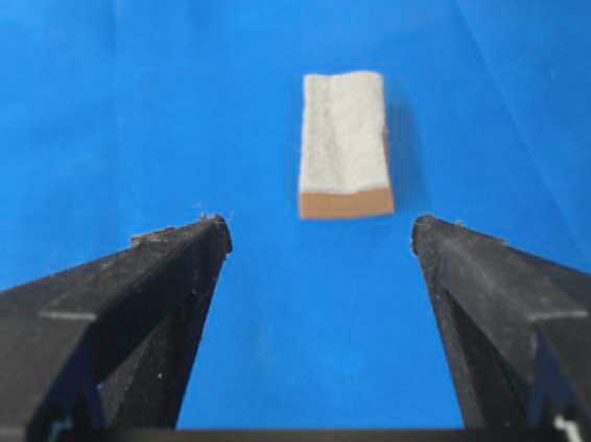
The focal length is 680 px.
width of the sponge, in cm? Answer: 5.4
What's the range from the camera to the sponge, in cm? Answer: 41.2
